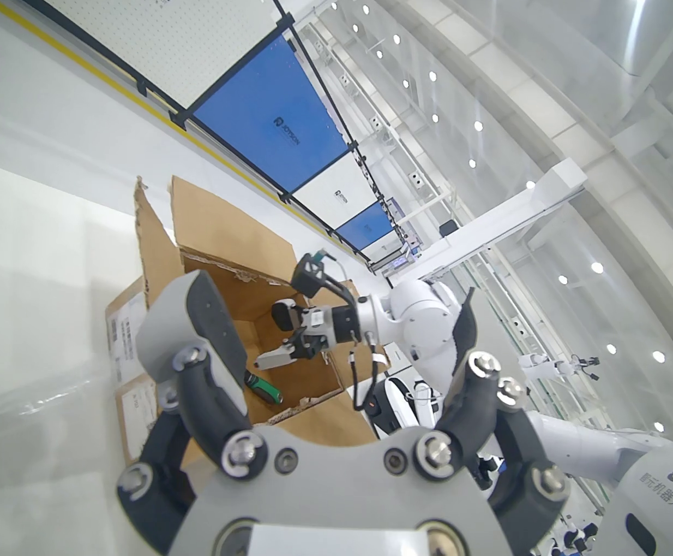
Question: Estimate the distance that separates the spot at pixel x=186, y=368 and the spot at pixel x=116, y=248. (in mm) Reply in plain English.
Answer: The spot at pixel x=186, y=368 and the spot at pixel x=116, y=248 are 482 mm apart.

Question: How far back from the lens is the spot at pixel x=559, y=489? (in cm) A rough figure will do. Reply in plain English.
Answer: Seen from the camera, the spot at pixel x=559, y=489 lies at a depth of 6 cm.

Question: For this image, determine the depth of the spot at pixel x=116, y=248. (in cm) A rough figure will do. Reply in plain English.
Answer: In this image, the depth of the spot at pixel x=116, y=248 is roughly 43 cm.

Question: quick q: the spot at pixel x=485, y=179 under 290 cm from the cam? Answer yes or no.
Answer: no

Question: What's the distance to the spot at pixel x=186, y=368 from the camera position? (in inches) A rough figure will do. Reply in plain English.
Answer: The distance between the lens and the spot at pixel x=186, y=368 is 3 in.

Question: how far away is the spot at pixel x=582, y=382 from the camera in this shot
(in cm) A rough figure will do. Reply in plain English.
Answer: The distance between the lens and the spot at pixel x=582, y=382 is 551 cm.

